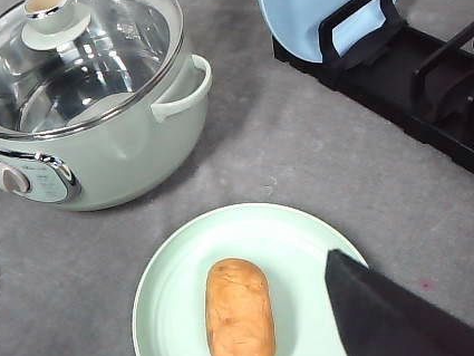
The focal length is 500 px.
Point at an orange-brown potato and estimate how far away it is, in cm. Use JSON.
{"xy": [238, 309], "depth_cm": 38.1}
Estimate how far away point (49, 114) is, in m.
0.59
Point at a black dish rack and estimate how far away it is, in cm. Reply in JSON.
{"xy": [446, 93], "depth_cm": 49.4}
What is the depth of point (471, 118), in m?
0.47
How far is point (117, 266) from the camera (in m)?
0.49
